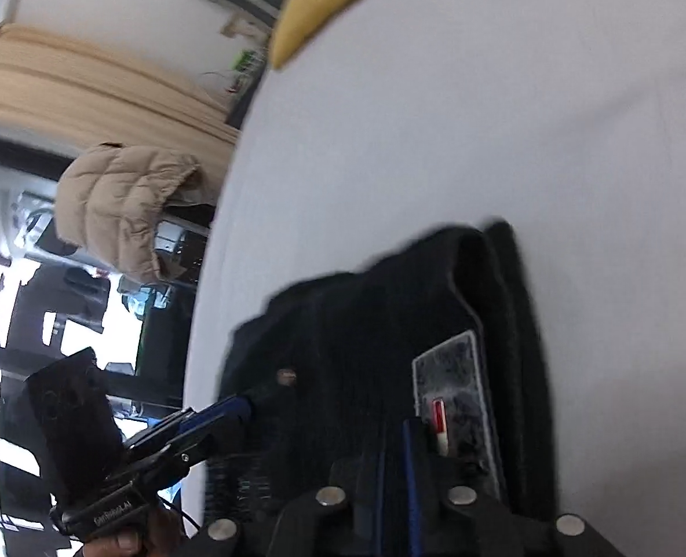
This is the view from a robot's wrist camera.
Taking depth into account, point (626, 528) and point (208, 231) are 1566 millimetres apart.
The camera is separated from point (650, 205) by 106 millimetres.
The vector from point (650, 205) to point (237, 44) has a length of 2089 millimetres.
